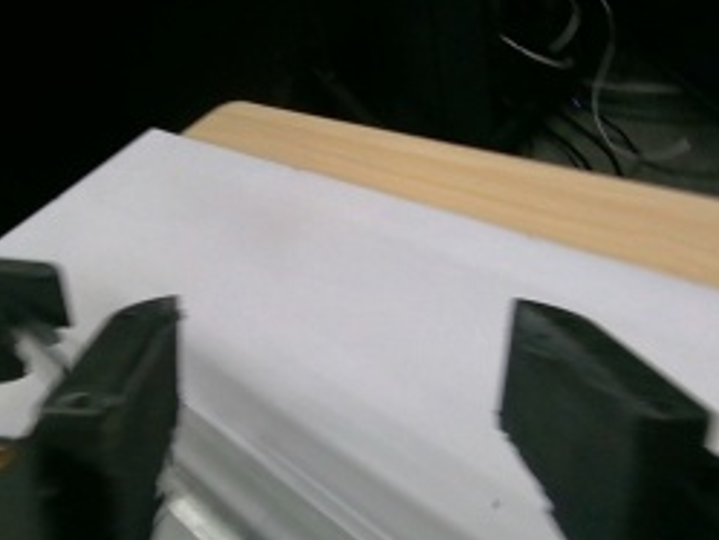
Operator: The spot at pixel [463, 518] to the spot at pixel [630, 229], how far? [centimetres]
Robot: 23.2
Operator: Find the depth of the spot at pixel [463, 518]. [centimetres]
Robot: 27.5
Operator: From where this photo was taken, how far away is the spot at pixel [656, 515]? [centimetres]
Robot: 6.6
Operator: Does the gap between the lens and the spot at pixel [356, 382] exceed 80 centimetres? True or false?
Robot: false
